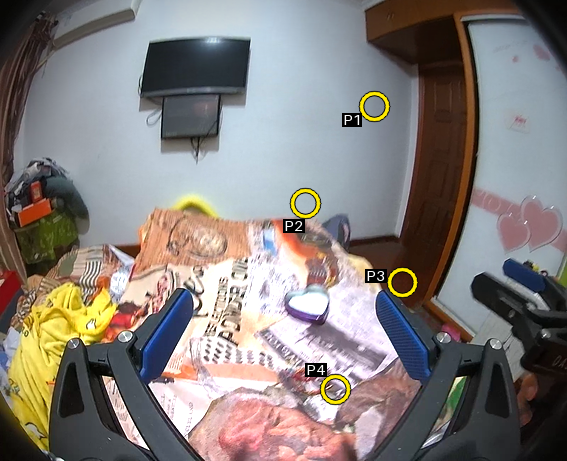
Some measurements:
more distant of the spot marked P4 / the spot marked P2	the spot marked P2
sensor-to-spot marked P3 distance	1.58 m
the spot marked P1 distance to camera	1.62 m
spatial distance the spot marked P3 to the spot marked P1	1.55 m
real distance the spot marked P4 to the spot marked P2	1.56 m
